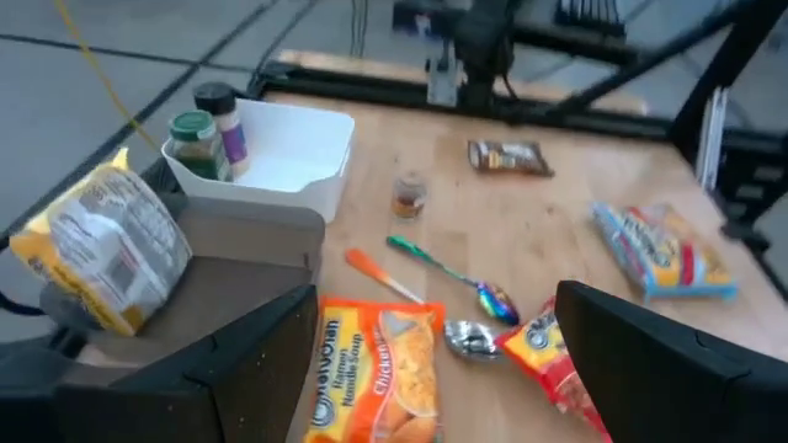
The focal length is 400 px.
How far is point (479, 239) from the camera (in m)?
0.488
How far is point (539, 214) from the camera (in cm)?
53.0
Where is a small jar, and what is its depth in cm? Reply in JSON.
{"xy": [409, 201], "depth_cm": 47.3}
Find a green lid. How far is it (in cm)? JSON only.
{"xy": [192, 127], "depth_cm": 41.0}
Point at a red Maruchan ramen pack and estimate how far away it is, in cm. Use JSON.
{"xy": [532, 345], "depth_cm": 34.8}
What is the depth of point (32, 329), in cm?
121.9
